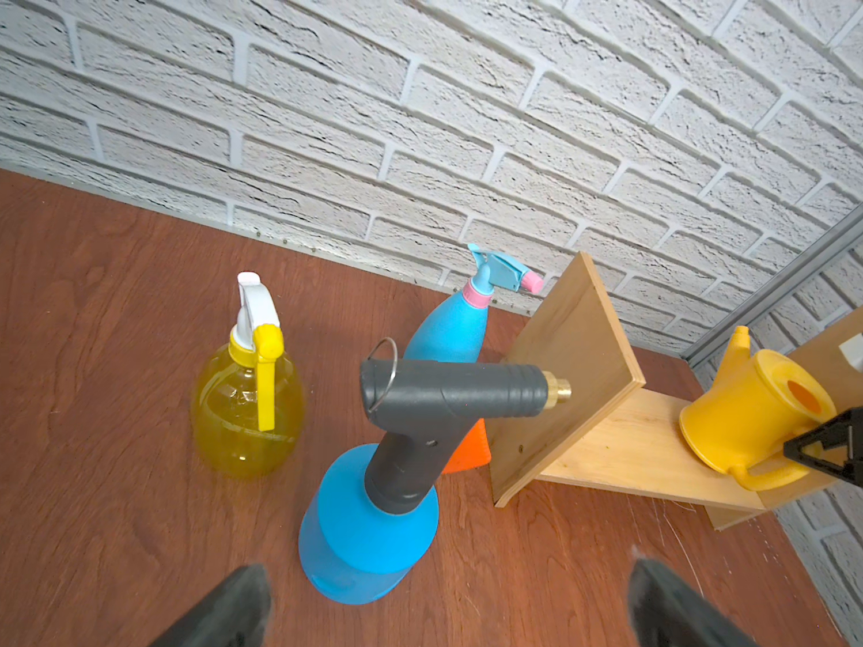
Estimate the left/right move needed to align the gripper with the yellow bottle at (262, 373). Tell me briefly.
Approximately 11.7 centimeters to the left.
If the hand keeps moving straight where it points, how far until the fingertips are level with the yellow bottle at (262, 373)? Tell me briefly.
Looks like 14.8 centimeters.
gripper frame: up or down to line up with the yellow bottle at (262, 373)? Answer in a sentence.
To aim directly at the yellow bottle at (262, 373), the end effector must shift, in its own frame, down.
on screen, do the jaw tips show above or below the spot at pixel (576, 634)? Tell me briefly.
The jaw tips appear above the spot at pixel (576, 634) in the frame.
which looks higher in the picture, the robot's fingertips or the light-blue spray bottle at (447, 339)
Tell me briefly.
The light-blue spray bottle at (447, 339) is higher in the picture.
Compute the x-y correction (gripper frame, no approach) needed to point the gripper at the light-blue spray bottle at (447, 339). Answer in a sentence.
Move 0.5 centimeters to the left and 8.7 centimeters down.
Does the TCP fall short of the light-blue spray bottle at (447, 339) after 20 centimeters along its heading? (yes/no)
yes
